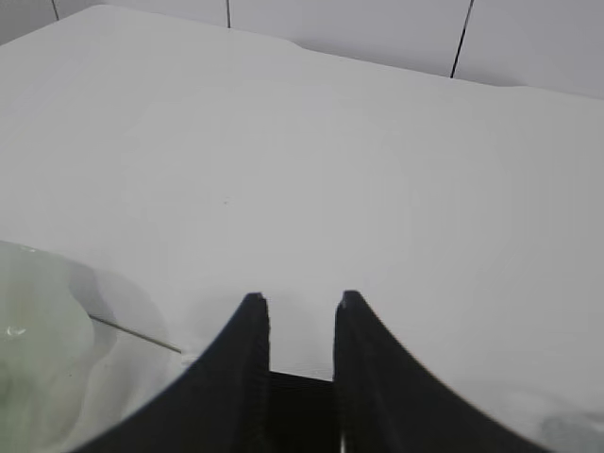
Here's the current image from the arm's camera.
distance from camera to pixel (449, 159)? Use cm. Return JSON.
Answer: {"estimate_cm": 55.3}
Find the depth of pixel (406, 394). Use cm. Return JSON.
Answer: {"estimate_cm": 7.4}
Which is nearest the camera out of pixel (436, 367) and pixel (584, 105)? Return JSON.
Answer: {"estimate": "pixel (436, 367)"}
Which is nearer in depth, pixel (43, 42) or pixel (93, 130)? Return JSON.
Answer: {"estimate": "pixel (93, 130)"}
